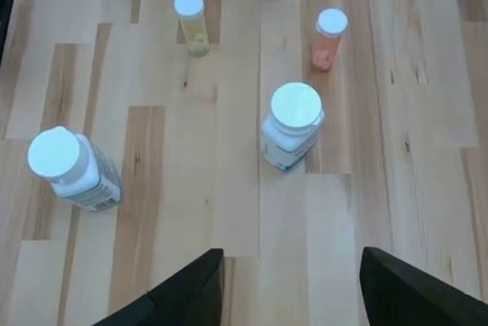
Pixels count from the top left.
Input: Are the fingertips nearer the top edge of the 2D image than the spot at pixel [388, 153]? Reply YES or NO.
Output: NO
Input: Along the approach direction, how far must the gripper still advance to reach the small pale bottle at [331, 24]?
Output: 264 mm
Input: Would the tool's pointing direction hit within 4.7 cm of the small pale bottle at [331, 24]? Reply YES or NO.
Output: NO
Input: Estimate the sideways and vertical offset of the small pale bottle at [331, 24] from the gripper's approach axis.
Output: 51 mm to the right, 91 mm up
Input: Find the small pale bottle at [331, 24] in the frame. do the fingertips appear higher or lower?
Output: lower
